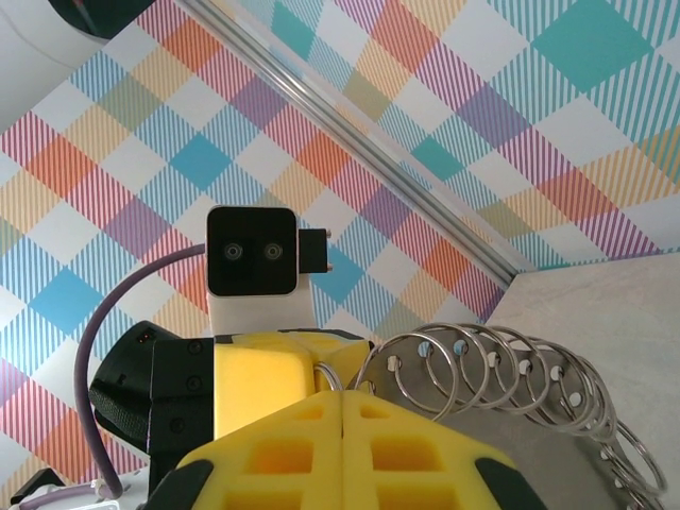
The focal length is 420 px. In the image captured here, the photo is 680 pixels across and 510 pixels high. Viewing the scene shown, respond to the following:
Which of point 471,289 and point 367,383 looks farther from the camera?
point 471,289

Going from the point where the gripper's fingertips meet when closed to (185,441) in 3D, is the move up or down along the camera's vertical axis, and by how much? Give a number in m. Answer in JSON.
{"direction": "down", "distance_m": 0.037}

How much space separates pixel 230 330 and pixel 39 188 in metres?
0.756

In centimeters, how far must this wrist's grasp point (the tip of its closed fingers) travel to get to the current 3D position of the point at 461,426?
4.3

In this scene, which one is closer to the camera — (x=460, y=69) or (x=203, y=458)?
(x=203, y=458)

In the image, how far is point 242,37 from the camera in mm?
846

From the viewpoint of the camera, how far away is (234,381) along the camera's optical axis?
118 mm

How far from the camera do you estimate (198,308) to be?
77.8cm

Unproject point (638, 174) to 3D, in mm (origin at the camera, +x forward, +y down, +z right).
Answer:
(527, -104, 386)

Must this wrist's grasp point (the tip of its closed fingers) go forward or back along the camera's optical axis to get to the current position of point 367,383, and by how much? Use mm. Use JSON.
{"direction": "forward", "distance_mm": 22}

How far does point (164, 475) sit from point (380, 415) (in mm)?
121

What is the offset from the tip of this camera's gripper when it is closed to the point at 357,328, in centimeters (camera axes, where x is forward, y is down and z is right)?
(74.9, 11.1, 4.4)

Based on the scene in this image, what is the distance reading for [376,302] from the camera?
2.822 ft

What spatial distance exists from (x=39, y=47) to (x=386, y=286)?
1376 millimetres

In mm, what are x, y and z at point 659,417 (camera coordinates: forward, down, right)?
(425, 165, 333)

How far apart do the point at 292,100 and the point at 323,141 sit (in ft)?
0.355

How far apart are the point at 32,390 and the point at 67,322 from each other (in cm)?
12.2

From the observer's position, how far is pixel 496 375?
111mm

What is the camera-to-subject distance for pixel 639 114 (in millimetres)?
466

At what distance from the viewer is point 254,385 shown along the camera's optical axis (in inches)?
4.46

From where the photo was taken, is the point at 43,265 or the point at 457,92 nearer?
the point at 457,92

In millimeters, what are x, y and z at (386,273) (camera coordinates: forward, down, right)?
(874, 36, 107)

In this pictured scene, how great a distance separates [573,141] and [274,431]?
24.01 inches

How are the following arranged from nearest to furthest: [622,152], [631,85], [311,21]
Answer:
1. [631,85]
2. [622,152]
3. [311,21]

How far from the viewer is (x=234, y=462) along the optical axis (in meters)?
0.064

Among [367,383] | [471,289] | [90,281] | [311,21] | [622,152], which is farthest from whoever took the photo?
[471,289]

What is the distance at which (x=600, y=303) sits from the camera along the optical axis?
609mm
